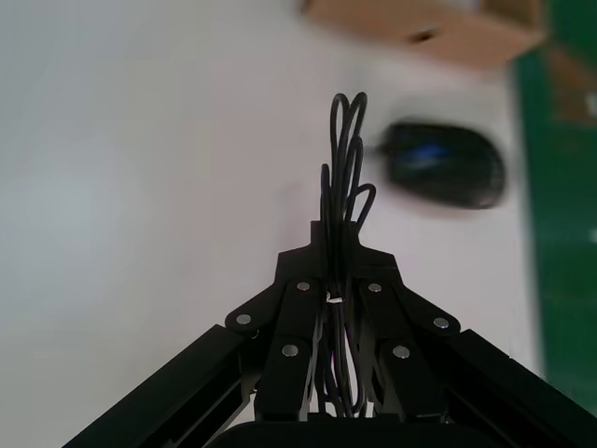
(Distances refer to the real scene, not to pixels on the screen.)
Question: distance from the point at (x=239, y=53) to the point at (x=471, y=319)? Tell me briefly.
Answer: I'd say 0.239 meters.

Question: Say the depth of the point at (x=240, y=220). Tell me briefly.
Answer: I'd estimate 0.246 meters.

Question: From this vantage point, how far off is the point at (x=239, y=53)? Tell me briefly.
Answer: 0.262 meters.

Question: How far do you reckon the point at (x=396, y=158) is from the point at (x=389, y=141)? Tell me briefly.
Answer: They're about 0.014 meters apart.

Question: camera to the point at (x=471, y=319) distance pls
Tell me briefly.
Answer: Its depth is about 0.282 meters.

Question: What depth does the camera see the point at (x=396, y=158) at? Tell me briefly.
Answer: Its depth is about 0.270 meters.

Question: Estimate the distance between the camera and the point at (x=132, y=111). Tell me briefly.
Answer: It's about 0.238 meters away.

